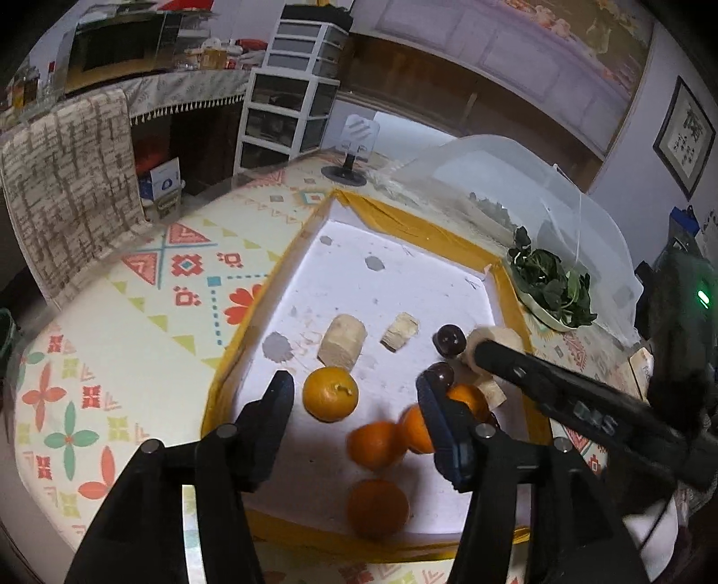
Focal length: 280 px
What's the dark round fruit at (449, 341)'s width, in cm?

approximately 2.7 cm

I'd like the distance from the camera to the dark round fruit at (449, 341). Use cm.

approximately 22.3 cm

